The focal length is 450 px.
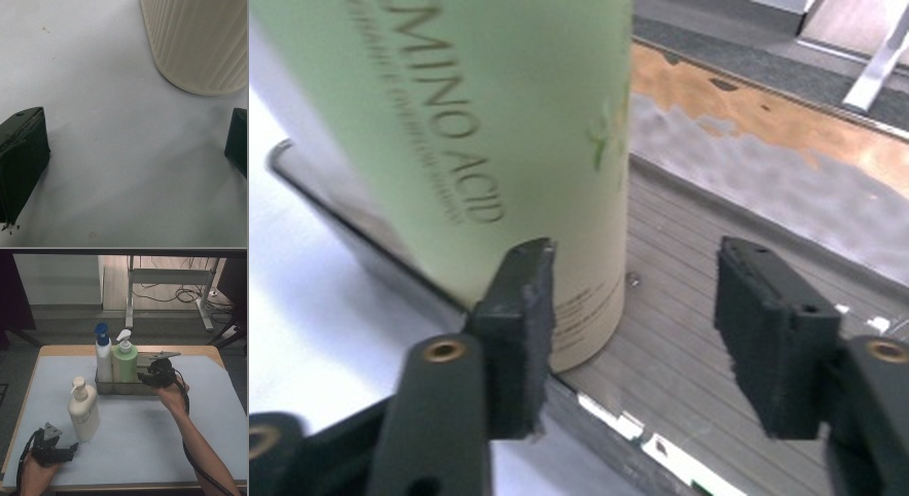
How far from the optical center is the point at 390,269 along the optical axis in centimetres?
16.6

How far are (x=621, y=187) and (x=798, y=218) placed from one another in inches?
5.45

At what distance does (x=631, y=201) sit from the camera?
0.827 feet

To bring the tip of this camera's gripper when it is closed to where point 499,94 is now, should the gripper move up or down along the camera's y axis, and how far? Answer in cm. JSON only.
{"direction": "up", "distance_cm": 3.4}

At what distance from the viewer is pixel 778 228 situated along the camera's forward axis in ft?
0.766

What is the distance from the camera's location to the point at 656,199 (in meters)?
0.251

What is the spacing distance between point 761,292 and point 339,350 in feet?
0.675

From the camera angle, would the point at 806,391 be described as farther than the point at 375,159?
No

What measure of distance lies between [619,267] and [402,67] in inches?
4.22

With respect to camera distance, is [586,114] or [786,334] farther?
[586,114]

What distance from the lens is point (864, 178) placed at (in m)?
0.188

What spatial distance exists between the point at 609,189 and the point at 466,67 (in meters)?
0.055

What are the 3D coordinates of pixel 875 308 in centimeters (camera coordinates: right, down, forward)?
(13.9, 2.9, 20.4)

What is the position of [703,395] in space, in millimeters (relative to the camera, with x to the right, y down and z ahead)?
(53, 63, 189)

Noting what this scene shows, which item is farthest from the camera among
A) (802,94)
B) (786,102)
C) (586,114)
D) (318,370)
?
(802,94)

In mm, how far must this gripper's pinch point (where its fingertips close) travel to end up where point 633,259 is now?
119

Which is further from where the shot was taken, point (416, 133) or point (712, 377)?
point (712, 377)

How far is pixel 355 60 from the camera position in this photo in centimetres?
7.6

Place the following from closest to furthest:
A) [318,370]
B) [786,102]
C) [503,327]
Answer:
1. [503,327]
2. [786,102]
3. [318,370]

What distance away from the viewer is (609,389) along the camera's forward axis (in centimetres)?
19.4

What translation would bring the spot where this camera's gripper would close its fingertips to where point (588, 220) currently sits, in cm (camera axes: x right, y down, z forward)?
(-1.1, -1.4, 1.1)

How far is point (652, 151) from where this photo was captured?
0.863ft

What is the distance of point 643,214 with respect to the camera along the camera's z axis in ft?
0.809

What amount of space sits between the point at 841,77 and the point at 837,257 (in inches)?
52.96

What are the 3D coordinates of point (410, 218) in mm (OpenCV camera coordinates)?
(-41, -7, 113)

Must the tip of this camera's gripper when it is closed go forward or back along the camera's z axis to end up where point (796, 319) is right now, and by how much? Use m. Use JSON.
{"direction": "back", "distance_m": 0.042}

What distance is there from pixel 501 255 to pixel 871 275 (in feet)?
0.629
